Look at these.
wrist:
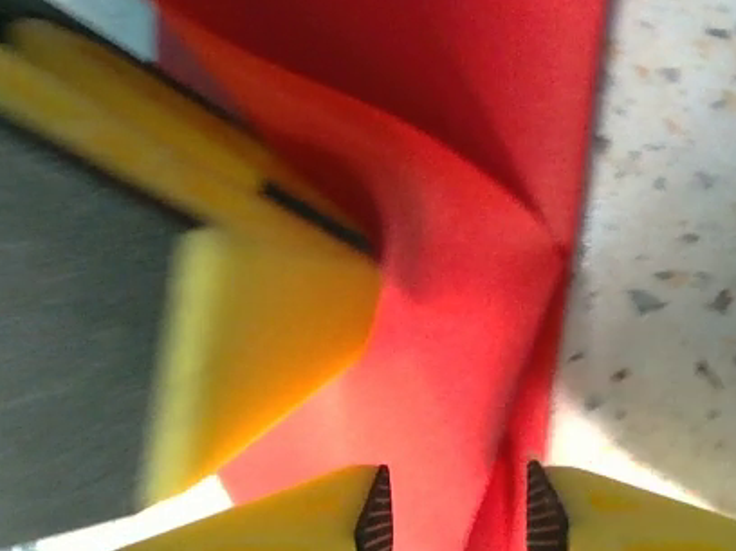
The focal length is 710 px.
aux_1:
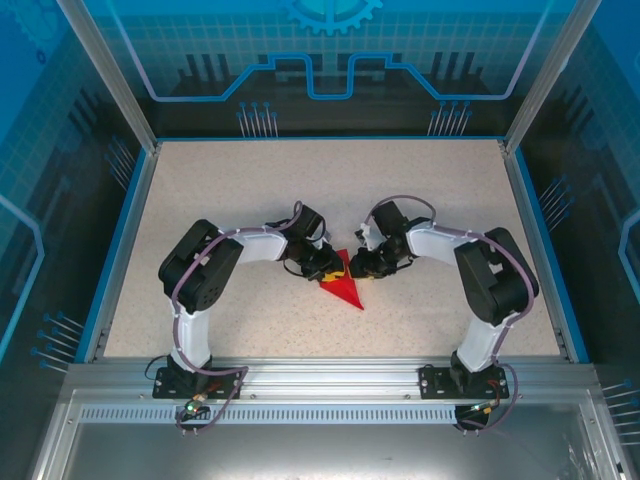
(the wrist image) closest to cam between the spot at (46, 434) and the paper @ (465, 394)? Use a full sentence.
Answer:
Of the spot at (46, 434) and the paper @ (465, 394), nearest the camera position is the spot at (46, 434).
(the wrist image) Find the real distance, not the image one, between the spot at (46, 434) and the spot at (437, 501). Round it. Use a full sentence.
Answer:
The direct distance between the spot at (46, 434) and the spot at (437, 501) works out to 7 centimetres.
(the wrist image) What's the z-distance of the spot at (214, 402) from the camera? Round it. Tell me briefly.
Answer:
The camera depth at the spot at (214, 402) is 8 centimetres.
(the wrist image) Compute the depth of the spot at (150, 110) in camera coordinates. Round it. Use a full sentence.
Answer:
The spot at (150, 110) lies at roughly 11 centimetres from the camera.
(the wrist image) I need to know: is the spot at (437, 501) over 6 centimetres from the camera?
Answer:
yes
